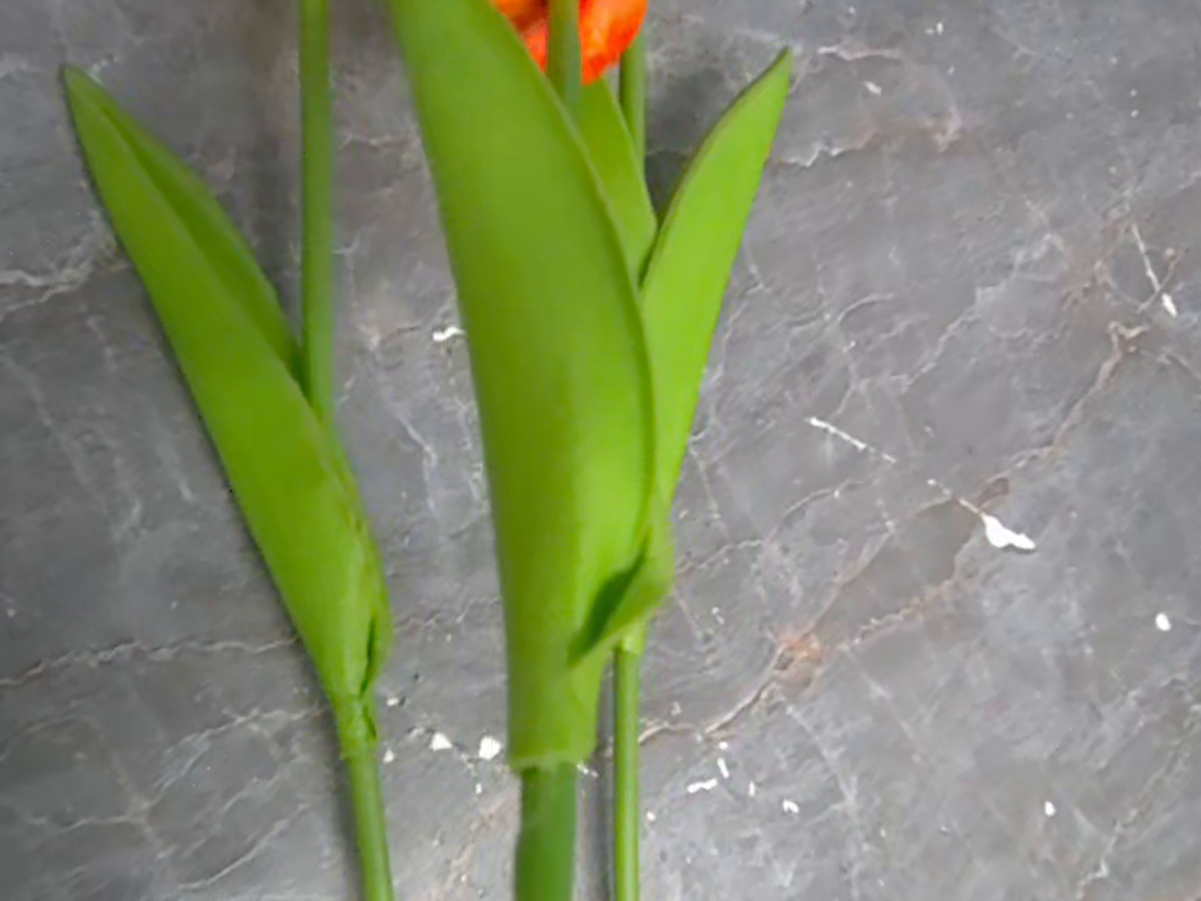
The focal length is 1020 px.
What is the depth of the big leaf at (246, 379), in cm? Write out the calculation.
Physical size ≈ 9.5 cm
Edges: (128, 115), (378, 674)
Size in the image = √((378 - 128)² + (674 - 115)²) = 612 px
Depth = focal length × physical size / size in the image = 1020 × 9.5 / 612 = 15.8 cm
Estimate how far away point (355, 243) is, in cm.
18.2
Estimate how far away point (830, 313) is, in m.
0.223
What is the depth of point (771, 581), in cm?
21.1
